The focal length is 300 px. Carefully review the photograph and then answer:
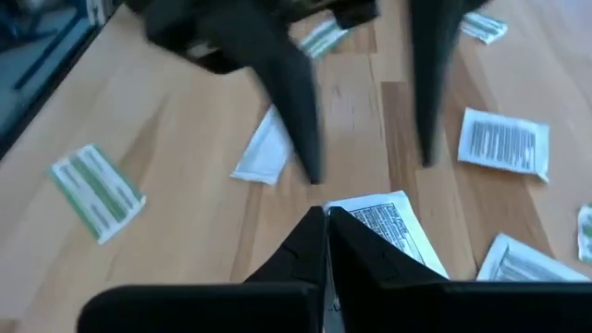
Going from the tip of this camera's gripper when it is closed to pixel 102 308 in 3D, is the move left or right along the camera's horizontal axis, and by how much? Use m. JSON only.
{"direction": "left", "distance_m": 0.034}

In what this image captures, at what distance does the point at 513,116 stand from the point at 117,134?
32.1 cm

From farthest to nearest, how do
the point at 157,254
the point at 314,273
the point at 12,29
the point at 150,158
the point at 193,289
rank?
the point at 12,29, the point at 150,158, the point at 157,254, the point at 314,273, the point at 193,289

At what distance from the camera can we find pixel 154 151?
24.0cm

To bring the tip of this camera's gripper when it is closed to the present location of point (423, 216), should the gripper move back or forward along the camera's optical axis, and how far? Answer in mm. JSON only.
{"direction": "forward", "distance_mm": 80}

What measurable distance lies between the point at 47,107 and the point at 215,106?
167 mm

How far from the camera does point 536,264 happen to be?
16.7 centimetres

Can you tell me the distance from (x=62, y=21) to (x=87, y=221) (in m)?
2.604

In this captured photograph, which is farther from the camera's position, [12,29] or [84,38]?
[12,29]

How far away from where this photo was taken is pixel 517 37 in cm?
27.7

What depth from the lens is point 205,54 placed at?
0.525 ft

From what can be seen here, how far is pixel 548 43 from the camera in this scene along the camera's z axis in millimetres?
269

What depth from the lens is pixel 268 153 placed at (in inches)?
8.98

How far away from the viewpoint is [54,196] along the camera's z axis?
0.733 ft

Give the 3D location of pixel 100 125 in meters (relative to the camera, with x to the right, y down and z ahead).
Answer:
(-0.178, -0.037, 0.262)

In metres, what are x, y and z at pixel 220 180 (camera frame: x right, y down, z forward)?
(-0.059, 0.010, 0.218)

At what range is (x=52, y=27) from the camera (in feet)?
6.655

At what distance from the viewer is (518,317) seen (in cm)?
3.6

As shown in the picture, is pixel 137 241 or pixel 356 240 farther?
pixel 137 241

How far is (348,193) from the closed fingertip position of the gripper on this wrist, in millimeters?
97

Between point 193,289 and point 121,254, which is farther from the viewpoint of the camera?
point 121,254

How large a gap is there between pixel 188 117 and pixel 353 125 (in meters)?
0.141

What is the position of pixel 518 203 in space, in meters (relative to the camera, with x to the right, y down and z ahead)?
(0.138, 0.023, 0.189)

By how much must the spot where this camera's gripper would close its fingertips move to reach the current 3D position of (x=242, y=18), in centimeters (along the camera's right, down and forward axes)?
(-3.3, -7.6, 0.6)

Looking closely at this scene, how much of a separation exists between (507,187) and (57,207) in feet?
1.037

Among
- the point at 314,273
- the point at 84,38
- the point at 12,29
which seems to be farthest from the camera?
the point at 12,29

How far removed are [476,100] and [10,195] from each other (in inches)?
14.66
